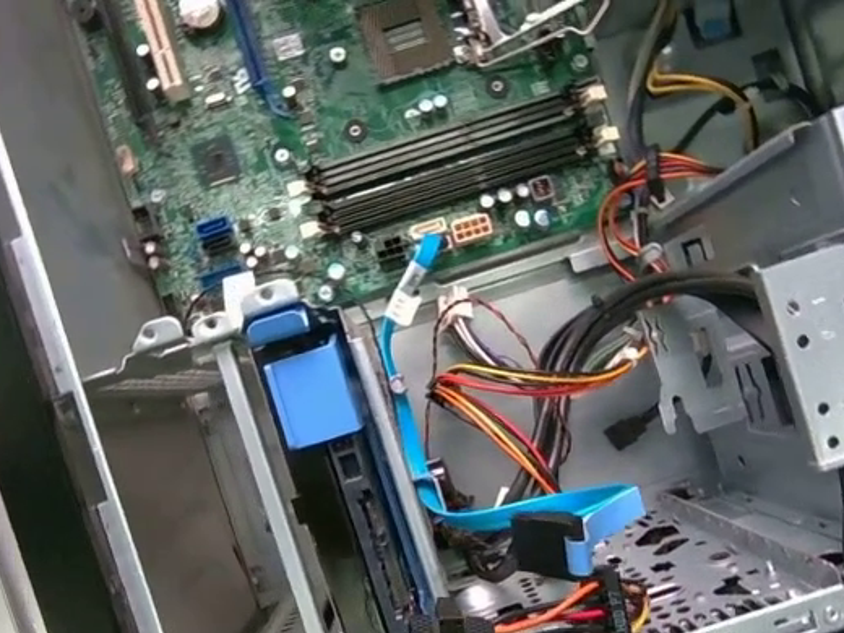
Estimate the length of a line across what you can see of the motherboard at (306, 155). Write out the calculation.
Physical size ≈ 25.3 cm
Endpoints: (116, 155), (612, 155)
Size in the image = 612 - 116 = 496 px
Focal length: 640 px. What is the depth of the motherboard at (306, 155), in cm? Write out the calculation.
Depth = focal length * physical size / size in the image = 640 * 25.3 / 496 = 32.6 cm
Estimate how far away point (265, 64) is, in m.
0.32
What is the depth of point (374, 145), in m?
0.33
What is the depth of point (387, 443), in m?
0.20
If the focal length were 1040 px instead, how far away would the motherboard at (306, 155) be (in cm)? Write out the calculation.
Depth = focal length * physical size / size in the image = 1040 * 25.3 / 496 = 53.0 cm
